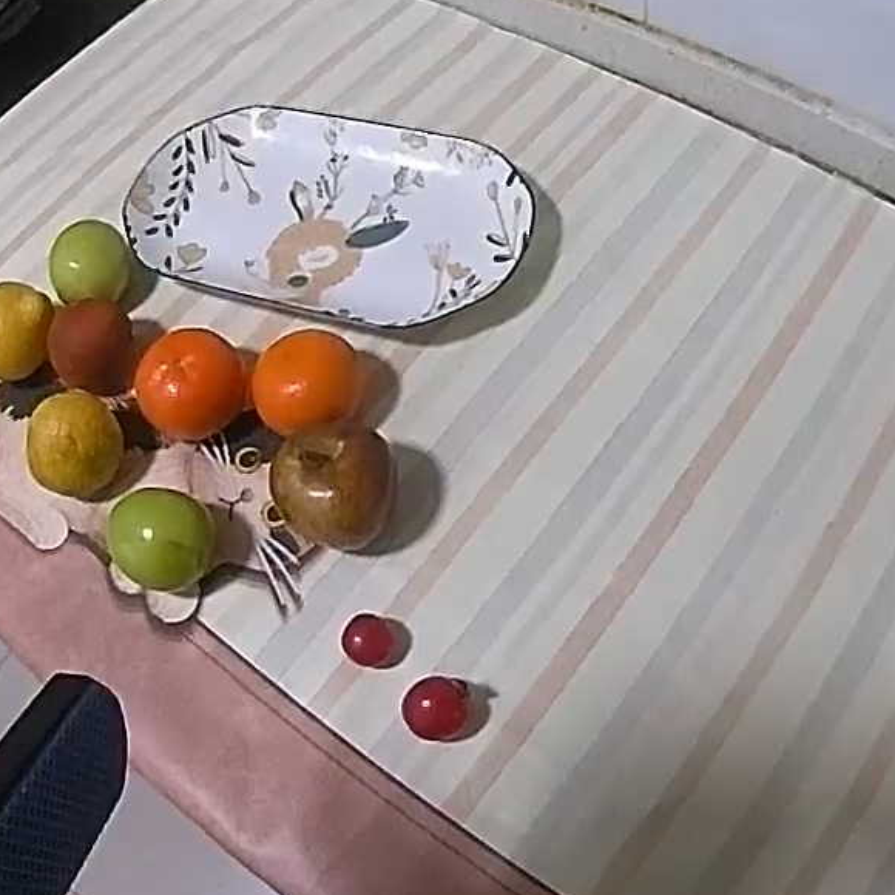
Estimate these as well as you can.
Question: If you cut the photo vertically between the brownish apple near (330,485) and the dark red fruit near (91,346), would the dark red fruit near (91,346) be on the right-hand piece?
(1) no
(2) yes
Answer: 1

Question: To place a cup beside the dark red fruit near (91,346) on the side away from the brownish apple near (330,485), should it go right or left of the dark red fruit near (91,346) in the image?
(1) left
(2) right
Answer: 1

